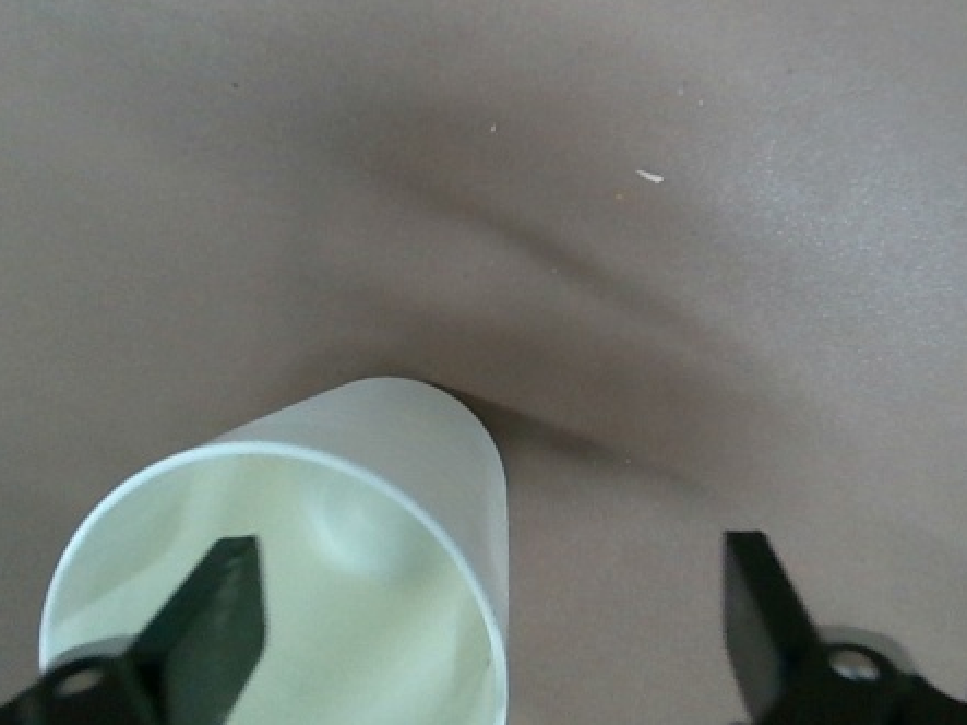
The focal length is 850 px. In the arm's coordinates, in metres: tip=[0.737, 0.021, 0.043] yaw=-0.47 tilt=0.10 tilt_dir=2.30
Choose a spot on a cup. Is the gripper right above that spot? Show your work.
Cup: pixel (359, 634)
Spot straight below the gripper: (493, 550)
Gap right in the picture ~ -0.036 m
Gap up in the picture ~ -0.034 m
Picture right, in the arm's axes = (cos(yaw), sin(yaw)) = (cos(-0.47), sin(-0.47)) = (0.892, -0.453)
Picture up, in the arm's axes = (-sin(yaw), cos(yaw)) = (0.453, 0.892)
Move = gap right * picture right + gap up * picture up = -0.036 * (0.892, -0.453) + (-0.034) * (0.453, 0.892) = (-0.048, -0.014) m
Goal = tip + move = (0.737, 0.021) + (-0.048, -0.014) = (0.689, 0.007) m
Length of the move = sqrt((-0.048)**2 + (-0.014)**2) = 0.050 m
Lined up (within 0.02 m)? 0.050 >= 0.02, so no
